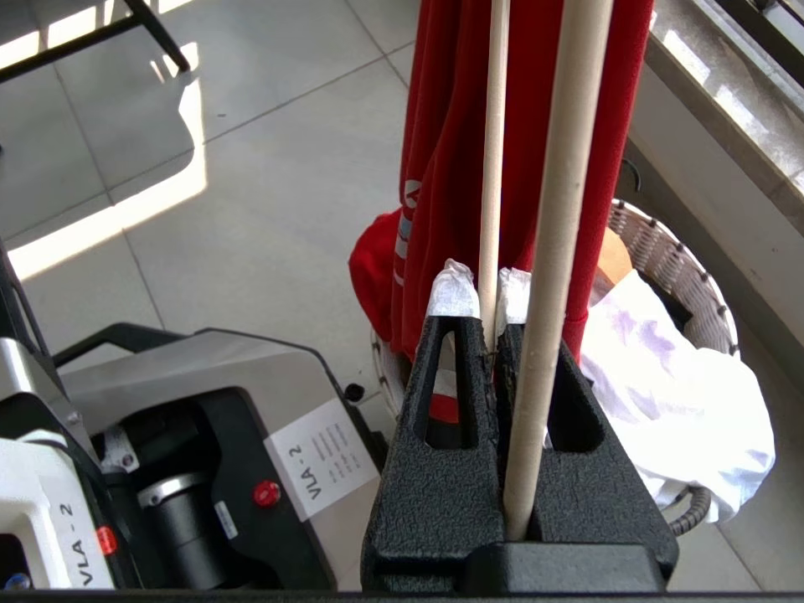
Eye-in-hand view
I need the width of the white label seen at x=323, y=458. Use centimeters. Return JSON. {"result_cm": 9.6}
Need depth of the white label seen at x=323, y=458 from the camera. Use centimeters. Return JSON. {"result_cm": 61.4}
